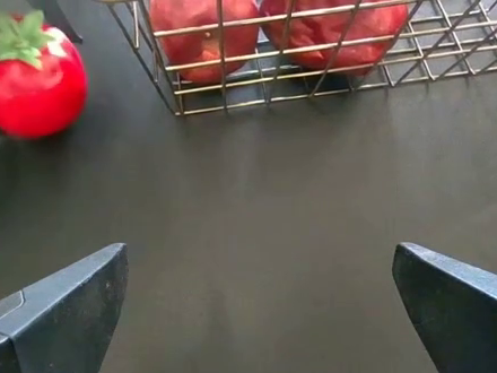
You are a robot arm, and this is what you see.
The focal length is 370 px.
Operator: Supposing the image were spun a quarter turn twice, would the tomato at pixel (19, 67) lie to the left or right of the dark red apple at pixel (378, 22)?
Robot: right
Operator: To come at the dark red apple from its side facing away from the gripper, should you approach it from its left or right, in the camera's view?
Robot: right
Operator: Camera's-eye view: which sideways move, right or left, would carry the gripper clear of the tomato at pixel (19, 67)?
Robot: right
